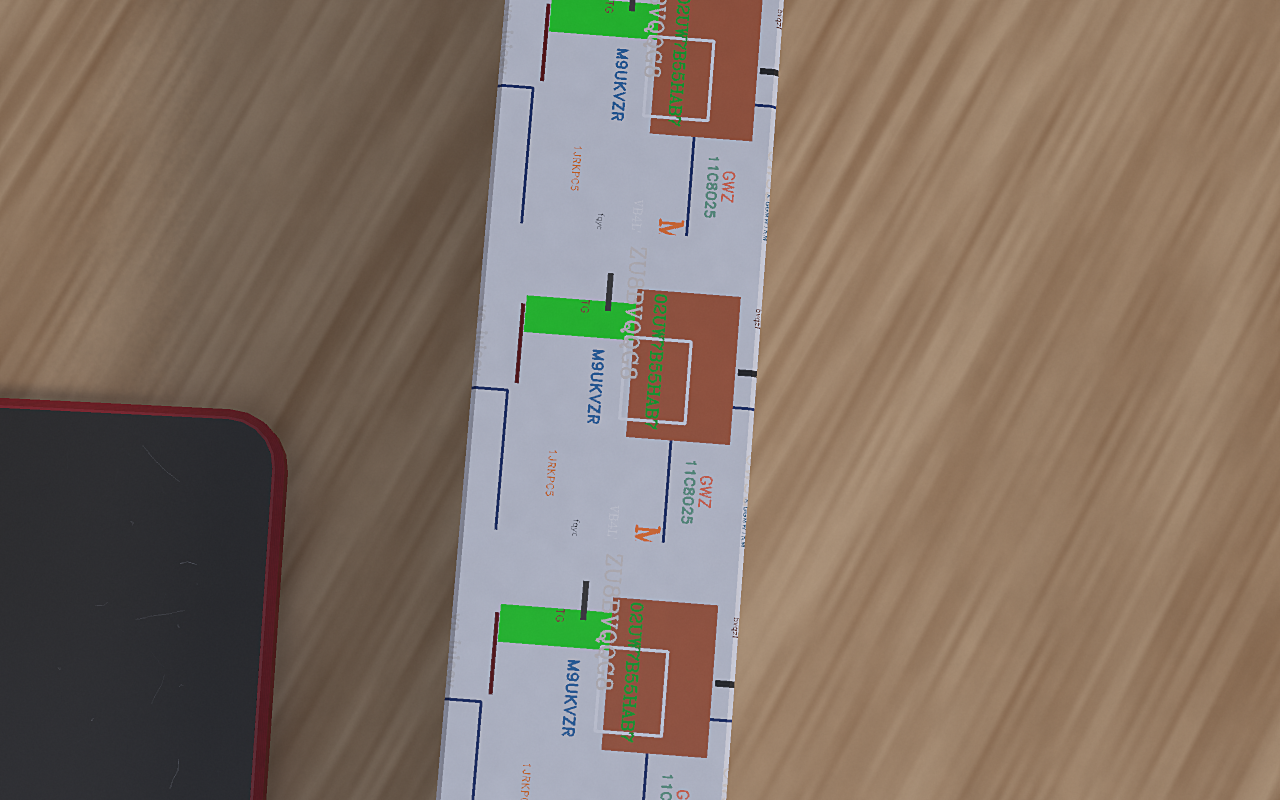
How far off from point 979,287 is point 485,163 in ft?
0.31

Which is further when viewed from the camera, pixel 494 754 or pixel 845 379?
pixel 845 379

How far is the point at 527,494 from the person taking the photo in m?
0.43

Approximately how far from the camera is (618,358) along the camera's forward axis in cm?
43.4

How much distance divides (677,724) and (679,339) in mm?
64

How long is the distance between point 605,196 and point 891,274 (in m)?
0.07

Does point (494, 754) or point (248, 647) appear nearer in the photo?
point (494, 754)

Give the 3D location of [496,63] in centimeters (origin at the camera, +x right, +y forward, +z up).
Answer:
(-2.7, 48.5, 6.2)

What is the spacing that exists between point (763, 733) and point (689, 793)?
4.7 cm

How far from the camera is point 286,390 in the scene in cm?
47.6

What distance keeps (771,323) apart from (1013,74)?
0.07 meters

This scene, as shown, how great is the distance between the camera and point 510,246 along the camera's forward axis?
0.44 meters

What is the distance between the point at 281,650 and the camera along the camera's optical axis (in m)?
0.47

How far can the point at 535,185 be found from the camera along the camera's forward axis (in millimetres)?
438

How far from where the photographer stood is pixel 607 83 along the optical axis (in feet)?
1.44

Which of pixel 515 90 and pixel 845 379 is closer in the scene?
pixel 515 90

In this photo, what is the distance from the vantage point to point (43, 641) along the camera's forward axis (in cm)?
46.2

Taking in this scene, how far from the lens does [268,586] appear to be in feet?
1.52

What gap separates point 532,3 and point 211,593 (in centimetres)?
11.9

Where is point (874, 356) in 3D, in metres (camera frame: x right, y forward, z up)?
(0.043, 0.478, 0.008)

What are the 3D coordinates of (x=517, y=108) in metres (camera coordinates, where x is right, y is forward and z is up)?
(-0.021, 0.439, 0.049)
